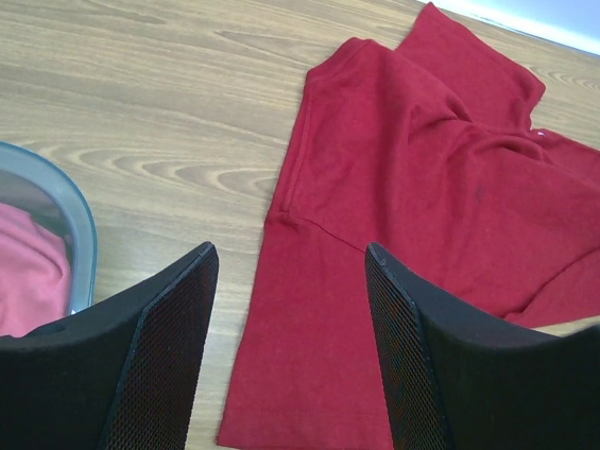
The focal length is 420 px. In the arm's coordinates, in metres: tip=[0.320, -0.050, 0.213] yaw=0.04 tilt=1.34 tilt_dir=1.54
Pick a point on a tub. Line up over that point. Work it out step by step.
Tub: pixel (75, 222)
Going straight down, the gripper lands at: (225, 332)
Error right in the picture: about -0.102 m
Error up in the picture: about 0.048 m
Picture right, in the arm's axes = (cos(yaw), sin(yaw)) = (cos(0.04), sin(0.04)) = (0.999, 0.040)
Picture up, in the arm's axes = (-sin(yaw), cos(yaw)) = (-0.040, 0.999)
Move = error right * picture right + error up * picture up = -0.102 * (0.999, 0.040) + 0.048 * (-0.040, 0.999) = (-0.104, 0.044) m
New position = tip + move = (0.320, -0.050) + (-0.104, 0.044) = (0.216, -0.006) m
Distance to move = sqrt((-0.104)^2 + 0.044^2) = 0.113 m
Lined up already (within 0.02 m)? 0.113 >= 0.02, so no
